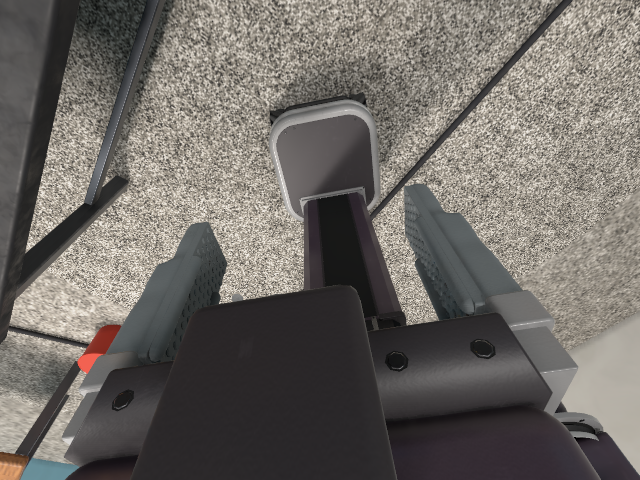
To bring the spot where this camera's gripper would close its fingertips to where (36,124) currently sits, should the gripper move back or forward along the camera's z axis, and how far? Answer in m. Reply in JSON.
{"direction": "forward", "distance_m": 0.348}

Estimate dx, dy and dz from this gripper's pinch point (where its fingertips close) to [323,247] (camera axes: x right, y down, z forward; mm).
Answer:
(16, 30, 832)

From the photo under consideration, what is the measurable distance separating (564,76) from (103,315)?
2.708 m

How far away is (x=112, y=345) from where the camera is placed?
97 millimetres

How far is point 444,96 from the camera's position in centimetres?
130.6

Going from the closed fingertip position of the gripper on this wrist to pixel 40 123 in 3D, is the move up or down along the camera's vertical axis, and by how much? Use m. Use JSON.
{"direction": "up", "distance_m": 0.185}

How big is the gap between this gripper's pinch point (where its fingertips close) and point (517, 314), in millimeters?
100

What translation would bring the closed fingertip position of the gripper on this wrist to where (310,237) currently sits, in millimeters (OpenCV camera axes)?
(-27, -2, 890)

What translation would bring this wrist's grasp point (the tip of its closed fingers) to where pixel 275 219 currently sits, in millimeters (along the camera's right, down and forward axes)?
(-224, -99, 1456)

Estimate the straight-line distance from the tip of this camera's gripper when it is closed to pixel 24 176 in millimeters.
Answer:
657

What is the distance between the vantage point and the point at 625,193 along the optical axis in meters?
1.624

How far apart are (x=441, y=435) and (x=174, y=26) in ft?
4.734

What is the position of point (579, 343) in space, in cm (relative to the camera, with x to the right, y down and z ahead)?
(197.6, 78.8, 238.3)

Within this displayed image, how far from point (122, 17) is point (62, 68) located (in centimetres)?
84.6

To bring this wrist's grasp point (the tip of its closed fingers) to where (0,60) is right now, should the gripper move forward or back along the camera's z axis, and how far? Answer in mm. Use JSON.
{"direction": "forward", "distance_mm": 289}

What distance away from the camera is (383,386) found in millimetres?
62

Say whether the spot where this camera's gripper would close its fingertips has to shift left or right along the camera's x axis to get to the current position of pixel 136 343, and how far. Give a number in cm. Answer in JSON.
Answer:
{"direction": "left", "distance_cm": 5.1}

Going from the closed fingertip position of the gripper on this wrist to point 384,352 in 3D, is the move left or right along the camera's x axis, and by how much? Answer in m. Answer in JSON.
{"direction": "right", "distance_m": 0.019}

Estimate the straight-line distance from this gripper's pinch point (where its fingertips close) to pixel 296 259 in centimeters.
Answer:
162.6

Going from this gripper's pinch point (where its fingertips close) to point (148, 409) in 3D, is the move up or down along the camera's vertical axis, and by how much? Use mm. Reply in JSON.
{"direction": "down", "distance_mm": 43}
